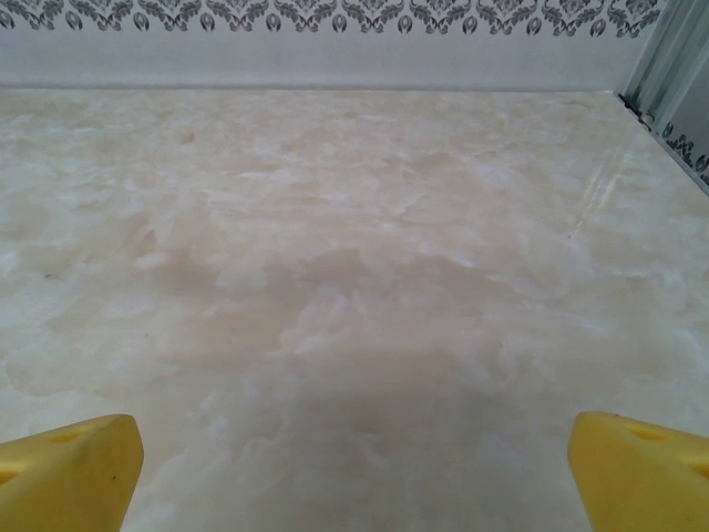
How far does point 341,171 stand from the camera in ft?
1.033

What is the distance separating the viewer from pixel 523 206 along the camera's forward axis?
11.47 inches

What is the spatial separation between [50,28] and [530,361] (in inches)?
18.63

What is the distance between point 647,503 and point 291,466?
0.133 meters

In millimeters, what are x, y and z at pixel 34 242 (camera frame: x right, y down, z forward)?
(-192, -17, 258)

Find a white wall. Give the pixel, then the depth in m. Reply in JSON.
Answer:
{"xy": [334, 62], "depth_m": 0.412}

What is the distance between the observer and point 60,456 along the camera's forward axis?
2.82 inches

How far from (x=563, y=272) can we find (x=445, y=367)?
0.325 ft

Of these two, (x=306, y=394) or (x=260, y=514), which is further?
(x=306, y=394)

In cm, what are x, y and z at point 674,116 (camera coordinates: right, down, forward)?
(29.7, -14.3, 40.0)

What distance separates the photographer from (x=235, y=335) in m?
0.216

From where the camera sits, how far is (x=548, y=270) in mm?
249

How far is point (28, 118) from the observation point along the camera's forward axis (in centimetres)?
35.9

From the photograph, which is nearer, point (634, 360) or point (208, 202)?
point (634, 360)

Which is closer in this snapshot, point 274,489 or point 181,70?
point 274,489

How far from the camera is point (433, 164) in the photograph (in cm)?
32.4

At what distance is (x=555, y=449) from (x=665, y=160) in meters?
0.277

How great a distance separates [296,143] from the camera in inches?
13.40

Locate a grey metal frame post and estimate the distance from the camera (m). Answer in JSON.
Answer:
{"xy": [664, 51], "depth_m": 0.403}
